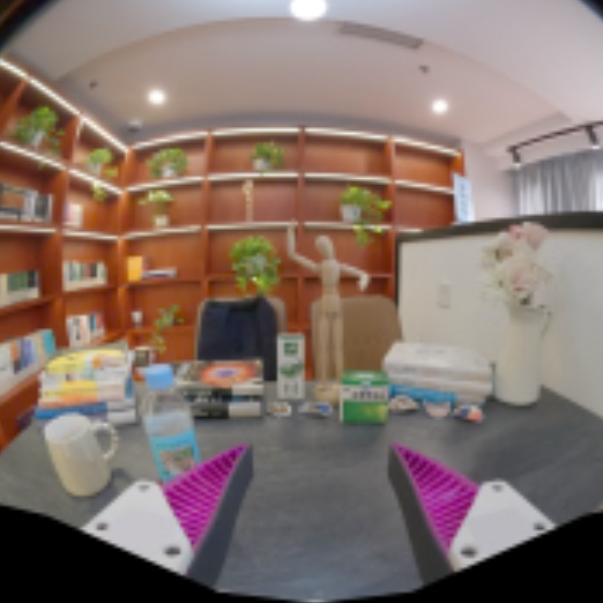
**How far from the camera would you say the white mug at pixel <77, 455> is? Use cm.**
Approximately 25.4 centimetres

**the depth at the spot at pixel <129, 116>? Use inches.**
Approximately 71.8 inches

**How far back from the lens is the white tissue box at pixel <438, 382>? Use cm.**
Approximately 53.8 centimetres

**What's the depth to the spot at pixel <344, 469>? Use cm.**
Approximately 36.4 centimetres

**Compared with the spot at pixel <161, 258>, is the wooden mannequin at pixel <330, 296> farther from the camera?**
No

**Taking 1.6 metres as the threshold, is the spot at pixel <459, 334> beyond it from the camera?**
No

